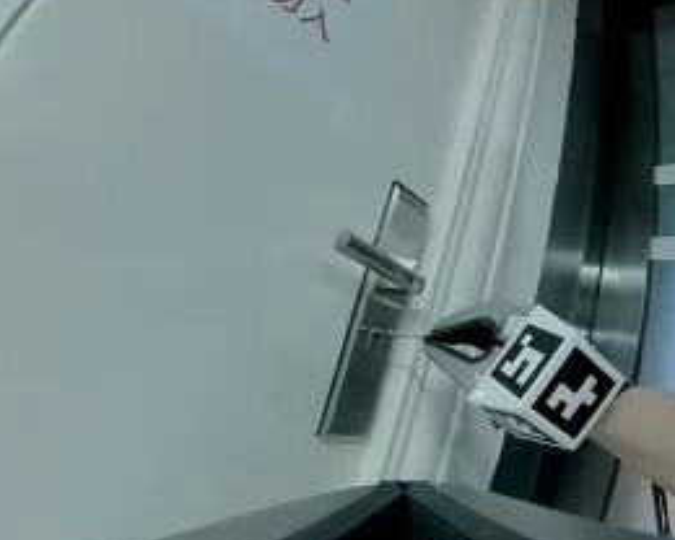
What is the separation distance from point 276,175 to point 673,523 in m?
0.793

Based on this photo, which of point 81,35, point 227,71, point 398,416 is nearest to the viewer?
point 81,35

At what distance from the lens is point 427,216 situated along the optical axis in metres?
0.527

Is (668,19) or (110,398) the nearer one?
(110,398)

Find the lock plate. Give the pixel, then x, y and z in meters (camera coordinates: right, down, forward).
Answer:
(367, 346), at (0.035, 0.092, 0.461)

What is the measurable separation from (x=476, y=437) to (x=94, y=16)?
69.6cm

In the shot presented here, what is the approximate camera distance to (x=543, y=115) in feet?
2.288

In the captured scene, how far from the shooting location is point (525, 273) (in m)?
0.638

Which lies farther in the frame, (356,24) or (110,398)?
(356,24)

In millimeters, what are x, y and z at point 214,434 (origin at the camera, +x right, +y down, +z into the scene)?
(-123, 157, 358)

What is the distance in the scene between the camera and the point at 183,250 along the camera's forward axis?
34.9 cm

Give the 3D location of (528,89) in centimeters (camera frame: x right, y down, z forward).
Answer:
(33.6, -33.6, 62.7)

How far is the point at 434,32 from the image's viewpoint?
553 mm

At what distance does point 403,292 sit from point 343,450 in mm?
211

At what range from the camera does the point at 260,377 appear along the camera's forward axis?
0.390 metres

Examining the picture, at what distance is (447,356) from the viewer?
1.163 ft

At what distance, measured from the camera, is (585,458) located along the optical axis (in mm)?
571

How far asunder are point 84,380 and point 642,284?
2.821 ft
